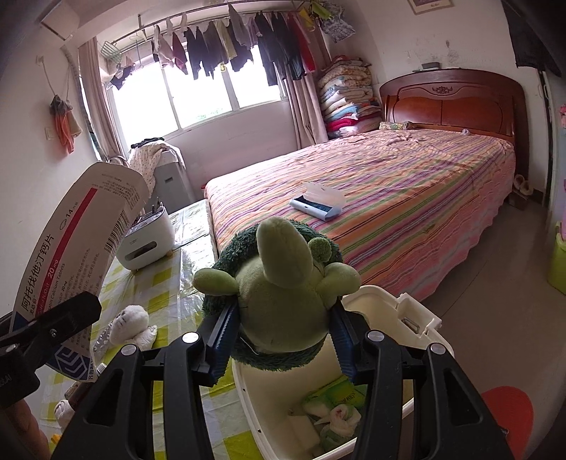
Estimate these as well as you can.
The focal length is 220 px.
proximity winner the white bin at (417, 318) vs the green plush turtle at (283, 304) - the green plush turtle
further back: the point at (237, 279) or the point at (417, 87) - the point at (417, 87)
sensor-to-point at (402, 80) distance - 1595 millimeters
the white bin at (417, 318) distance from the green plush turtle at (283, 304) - 214 millimeters
